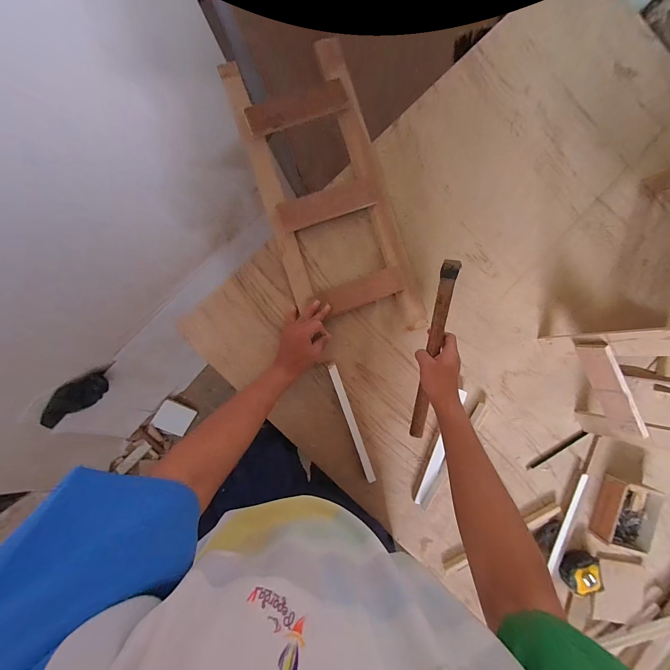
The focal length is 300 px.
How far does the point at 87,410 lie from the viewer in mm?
993

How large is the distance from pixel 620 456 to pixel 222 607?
0.858 meters

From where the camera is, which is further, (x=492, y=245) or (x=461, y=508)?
(x=492, y=245)

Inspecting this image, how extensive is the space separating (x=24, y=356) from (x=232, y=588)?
2.933 feet

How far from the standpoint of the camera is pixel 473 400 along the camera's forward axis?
645mm

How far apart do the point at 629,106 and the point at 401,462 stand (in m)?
0.938

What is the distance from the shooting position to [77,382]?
92.0 cm

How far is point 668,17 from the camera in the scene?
1.520 meters

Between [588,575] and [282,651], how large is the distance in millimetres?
810

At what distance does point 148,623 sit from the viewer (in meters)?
0.173

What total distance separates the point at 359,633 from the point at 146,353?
3.687 ft

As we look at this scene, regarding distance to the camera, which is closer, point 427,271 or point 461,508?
point 461,508

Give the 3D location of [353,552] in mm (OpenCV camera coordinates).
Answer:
(19, 230, 316)

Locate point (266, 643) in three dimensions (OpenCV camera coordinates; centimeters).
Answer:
(-4.1, 18.3, 17.8)

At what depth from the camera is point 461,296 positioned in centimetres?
63.4

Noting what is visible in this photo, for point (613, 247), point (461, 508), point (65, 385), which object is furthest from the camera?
point (65, 385)

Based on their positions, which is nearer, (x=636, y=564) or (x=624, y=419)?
(x=624, y=419)

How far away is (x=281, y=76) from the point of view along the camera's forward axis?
0.599m

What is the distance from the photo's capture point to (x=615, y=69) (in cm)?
67.4

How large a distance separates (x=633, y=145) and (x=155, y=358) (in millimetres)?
1514

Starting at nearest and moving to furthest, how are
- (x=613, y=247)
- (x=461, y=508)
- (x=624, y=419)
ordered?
(x=461, y=508) → (x=624, y=419) → (x=613, y=247)

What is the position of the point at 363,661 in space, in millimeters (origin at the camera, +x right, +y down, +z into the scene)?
(18, 209, 192)

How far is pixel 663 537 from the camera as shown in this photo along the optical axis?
2.313 ft
